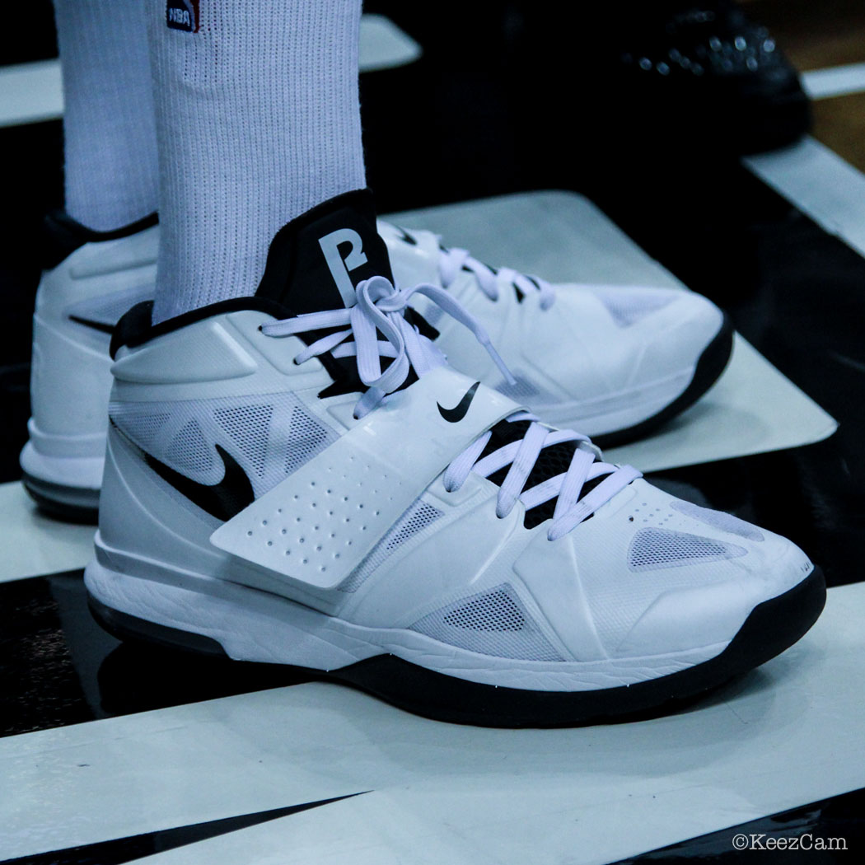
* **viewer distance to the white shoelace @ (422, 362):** 79 cm.
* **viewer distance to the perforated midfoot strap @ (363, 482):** 77 cm.
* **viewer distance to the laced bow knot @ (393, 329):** 78 cm.
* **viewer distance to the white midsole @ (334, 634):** 80 cm.
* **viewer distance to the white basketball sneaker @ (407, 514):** 78 cm.
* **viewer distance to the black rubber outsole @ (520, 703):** 77 cm.
